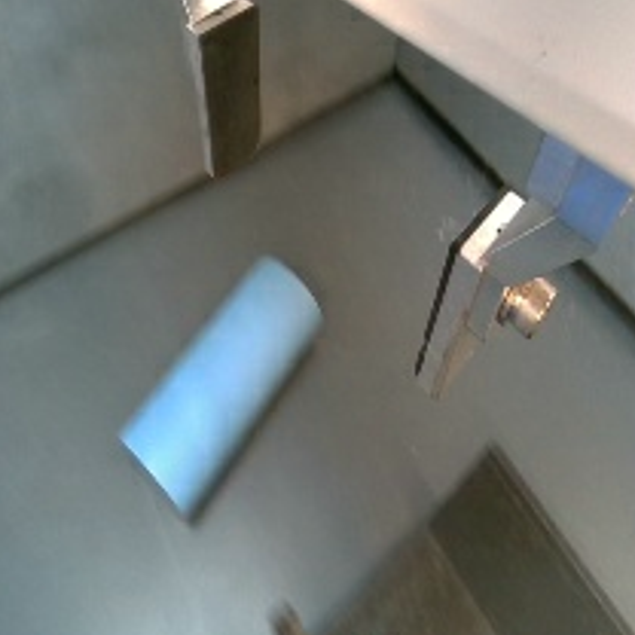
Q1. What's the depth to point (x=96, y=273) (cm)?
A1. 27.7 centimetres

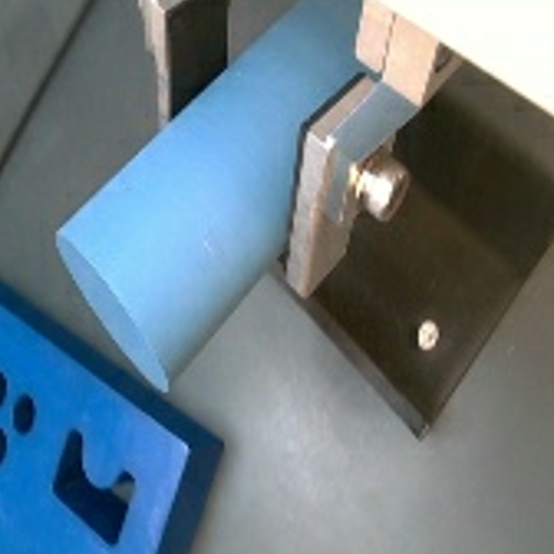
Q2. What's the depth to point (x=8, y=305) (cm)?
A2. 32.1 centimetres

